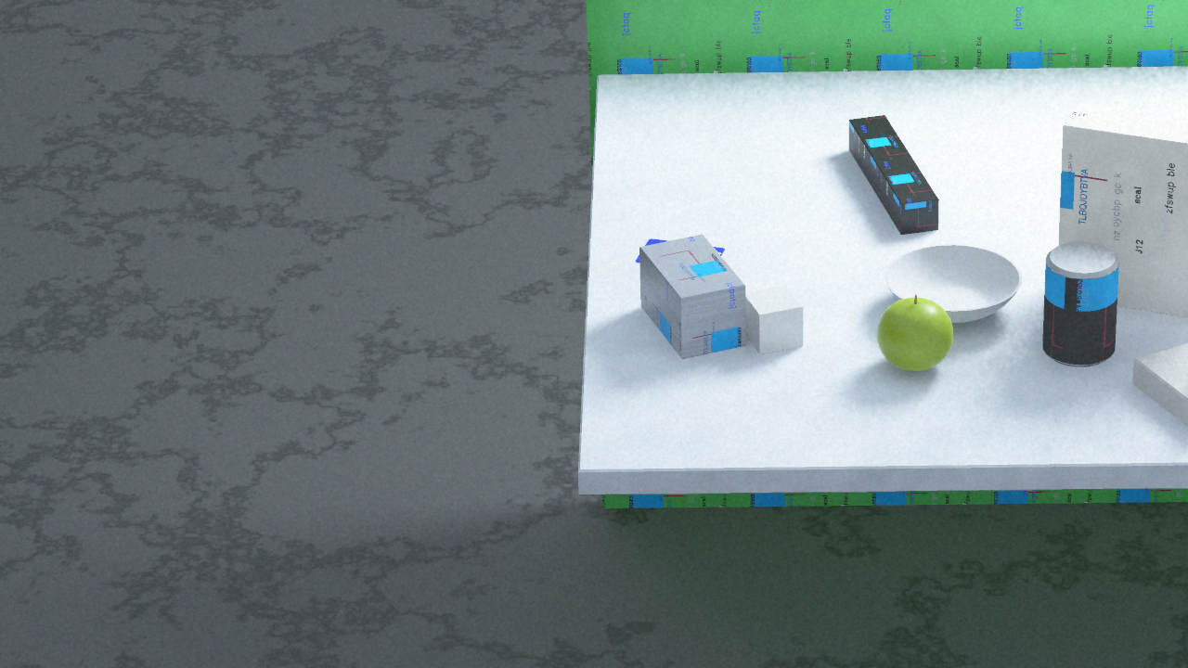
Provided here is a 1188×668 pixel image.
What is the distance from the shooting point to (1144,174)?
393.9 centimetres

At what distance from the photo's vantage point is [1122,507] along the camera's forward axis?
189.23 inches

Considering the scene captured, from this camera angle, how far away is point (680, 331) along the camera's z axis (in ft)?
12.935

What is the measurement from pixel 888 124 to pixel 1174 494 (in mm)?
768

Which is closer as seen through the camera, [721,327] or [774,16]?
[721,327]

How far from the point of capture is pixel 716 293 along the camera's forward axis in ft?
12.904

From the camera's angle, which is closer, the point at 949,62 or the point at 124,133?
the point at 949,62

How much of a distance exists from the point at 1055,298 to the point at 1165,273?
6.24 inches

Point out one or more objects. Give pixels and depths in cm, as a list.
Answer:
- can (1080, 303): 388.1 cm

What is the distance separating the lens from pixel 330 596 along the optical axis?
468.4 centimetres

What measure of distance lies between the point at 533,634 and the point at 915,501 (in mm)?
545

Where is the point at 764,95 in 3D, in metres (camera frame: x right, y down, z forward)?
(0.198, -0.278, 4.473)

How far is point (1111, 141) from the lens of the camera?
3935 mm

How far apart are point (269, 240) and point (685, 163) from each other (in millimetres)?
1268

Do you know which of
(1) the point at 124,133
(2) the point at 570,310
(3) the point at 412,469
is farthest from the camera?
(1) the point at 124,133

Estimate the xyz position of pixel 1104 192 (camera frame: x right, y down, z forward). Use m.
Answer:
(0.527, -0.146, 3.966)

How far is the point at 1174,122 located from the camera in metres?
3.944

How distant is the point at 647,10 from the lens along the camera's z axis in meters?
4.486
